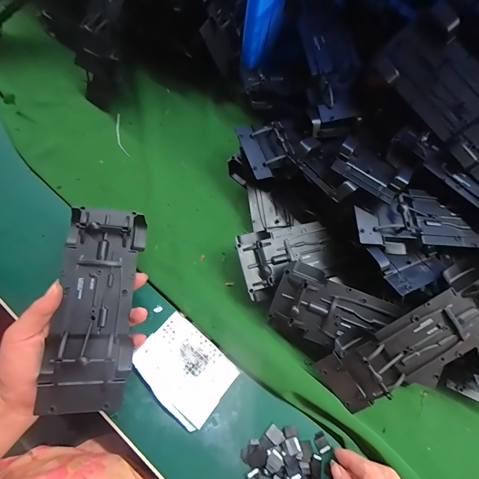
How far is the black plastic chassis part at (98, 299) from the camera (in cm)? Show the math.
Edge pixels: (116, 210), (75, 413)
True span ≈ 20.6 cm
Apparent span = sqrt((116 - 75)^2 + (413 - 210)^2) = 207 px
Focal length ≈ 280 px
Distance from the camera = focal length * true span / apparent span = 280 * 20.6 / 207 = 27.9 cm
